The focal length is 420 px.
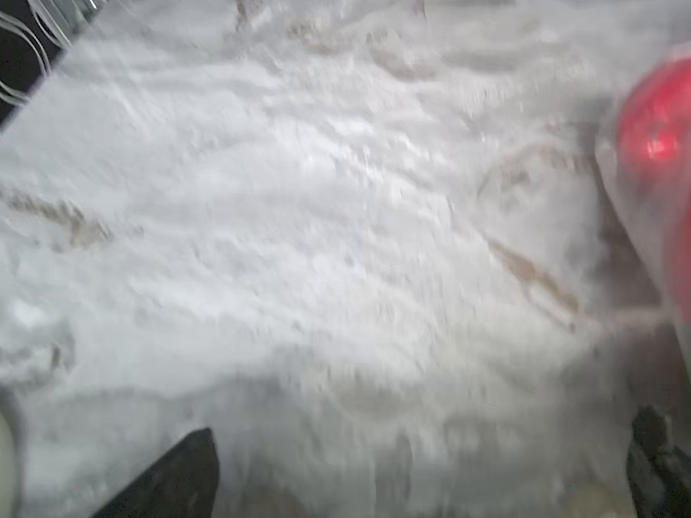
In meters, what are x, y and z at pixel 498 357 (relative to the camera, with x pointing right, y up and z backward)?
(0.056, -0.033, -0.150)

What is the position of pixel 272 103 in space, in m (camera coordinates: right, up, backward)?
(-0.042, 0.089, -0.259)

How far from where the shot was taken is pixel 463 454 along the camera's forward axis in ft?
0.452

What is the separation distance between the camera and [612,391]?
5.29 inches

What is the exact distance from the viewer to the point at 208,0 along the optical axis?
1.148ft

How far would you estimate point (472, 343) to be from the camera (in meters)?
0.155

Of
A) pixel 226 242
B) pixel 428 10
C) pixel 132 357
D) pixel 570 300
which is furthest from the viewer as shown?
pixel 428 10

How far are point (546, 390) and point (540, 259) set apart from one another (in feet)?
0.168

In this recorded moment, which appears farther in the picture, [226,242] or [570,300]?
[226,242]

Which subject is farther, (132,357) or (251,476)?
(132,357)

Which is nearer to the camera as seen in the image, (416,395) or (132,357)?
(416,395)

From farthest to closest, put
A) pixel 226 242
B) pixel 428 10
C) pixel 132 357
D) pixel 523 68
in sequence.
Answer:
pixel 428 10 > pixel 523 68 > pixel 226 242 > pixel 132 357

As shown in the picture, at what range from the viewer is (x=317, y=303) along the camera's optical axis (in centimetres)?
17.9

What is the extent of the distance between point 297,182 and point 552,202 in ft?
0.410

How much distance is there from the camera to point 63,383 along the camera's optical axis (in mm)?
185

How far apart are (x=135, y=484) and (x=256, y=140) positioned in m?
0.184

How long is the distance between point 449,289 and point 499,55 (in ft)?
0.534

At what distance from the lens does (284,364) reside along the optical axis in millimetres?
168

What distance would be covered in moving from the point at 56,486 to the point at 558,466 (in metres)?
0.162

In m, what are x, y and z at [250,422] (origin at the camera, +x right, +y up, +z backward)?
(-0.031, -0.052, -0.160)

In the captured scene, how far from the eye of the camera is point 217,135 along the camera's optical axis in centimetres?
25.1

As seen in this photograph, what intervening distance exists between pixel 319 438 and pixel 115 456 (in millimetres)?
69

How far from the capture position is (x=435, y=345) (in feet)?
0.518
